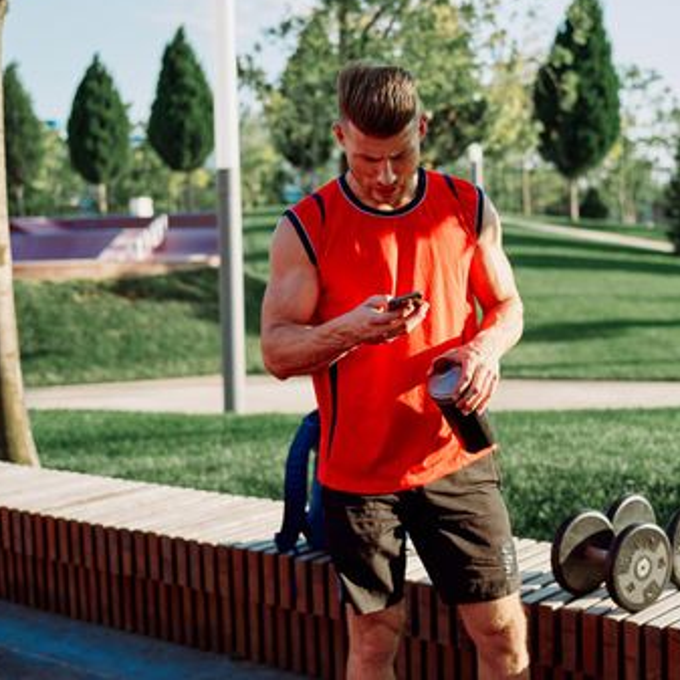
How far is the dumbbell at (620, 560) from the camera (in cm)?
356.2
